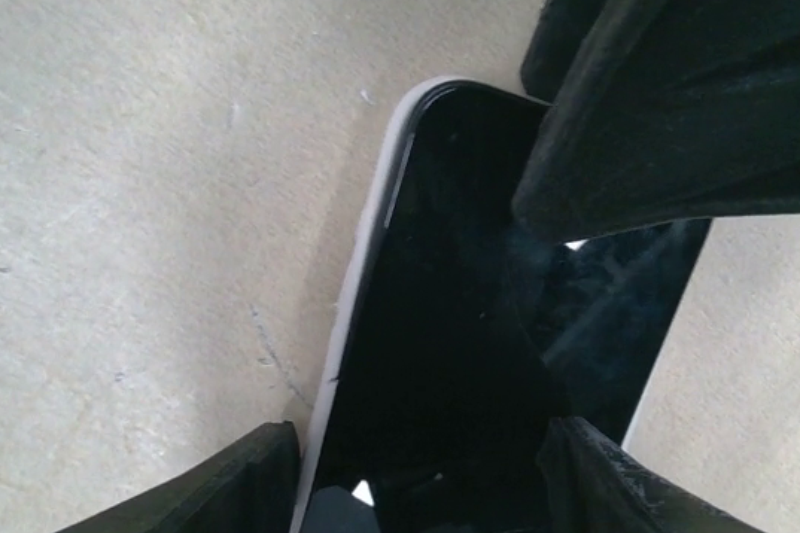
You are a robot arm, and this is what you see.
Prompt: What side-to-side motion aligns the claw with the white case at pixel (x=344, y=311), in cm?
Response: 1.9 cm to the left.

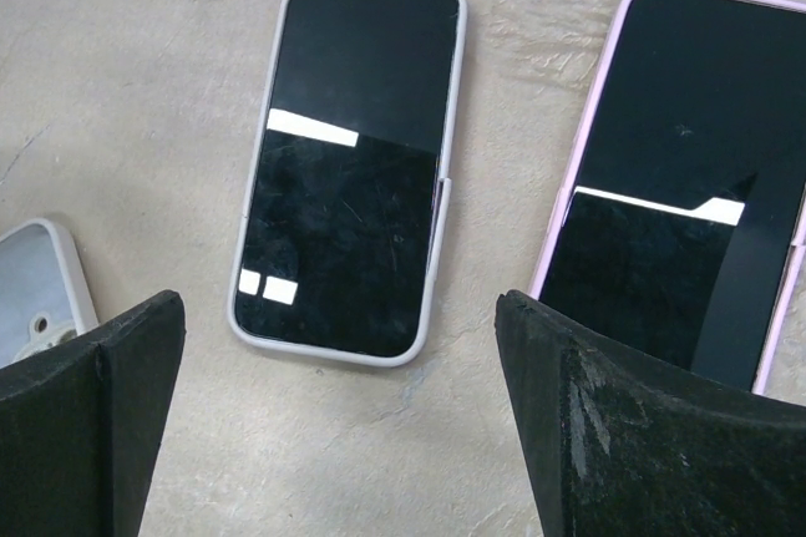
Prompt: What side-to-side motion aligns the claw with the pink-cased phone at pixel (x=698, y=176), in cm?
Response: 12.0 cm to the right.

